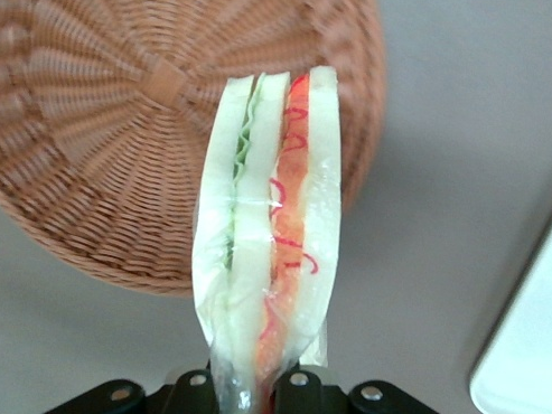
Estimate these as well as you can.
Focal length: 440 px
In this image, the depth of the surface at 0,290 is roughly 0.417 m.
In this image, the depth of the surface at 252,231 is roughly 0.133 m.
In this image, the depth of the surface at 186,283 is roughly 0.317 m.
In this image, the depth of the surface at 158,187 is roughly 0.341 m.
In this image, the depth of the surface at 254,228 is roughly 0.133 m.
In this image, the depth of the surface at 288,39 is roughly 0.289 m.
